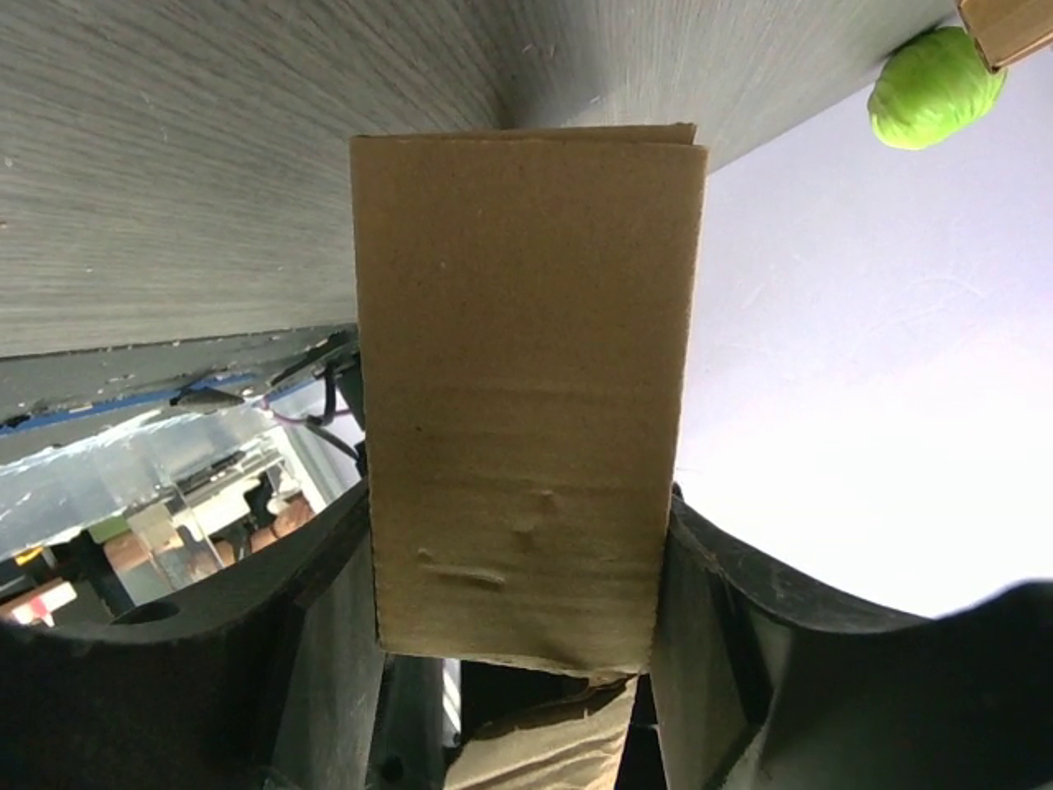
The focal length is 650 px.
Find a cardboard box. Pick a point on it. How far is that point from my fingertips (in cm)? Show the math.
Where the fingertips would meet: at (513, 477), depth ≈ 14.9 cm
Cardboard box: at (524, 259), depth ≈ 9.1 cm
Forward = object depth − fingertip depth = 9.1 − 14.9 = -5.8 cm
Right of the fingertips ≈ 0.3 cm
Down from the fingertips ≈ -3.8 cm
Total distance = √(forward² + right² + down²) = √((-5.8)² + 0.3² + (-3.8)²) = 6.9 cm
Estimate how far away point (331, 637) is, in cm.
9.0
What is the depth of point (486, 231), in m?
0.090
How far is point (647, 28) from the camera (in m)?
0.204
